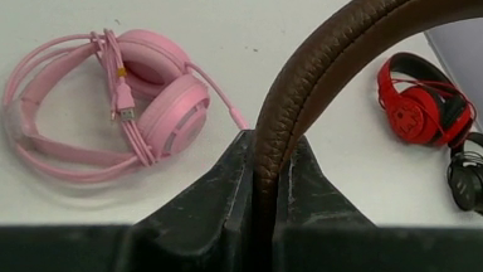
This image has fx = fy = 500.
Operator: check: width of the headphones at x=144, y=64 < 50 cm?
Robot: yes
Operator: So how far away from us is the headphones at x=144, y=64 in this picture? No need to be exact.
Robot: approximately 57 cm
